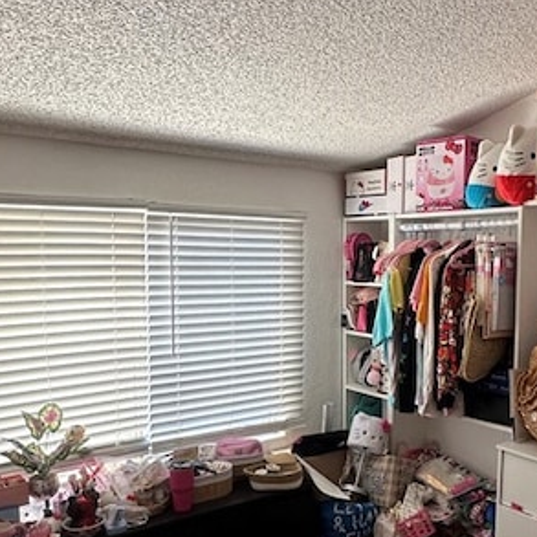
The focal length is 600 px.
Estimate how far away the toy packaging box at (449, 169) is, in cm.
254.5
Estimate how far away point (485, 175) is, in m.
2.402
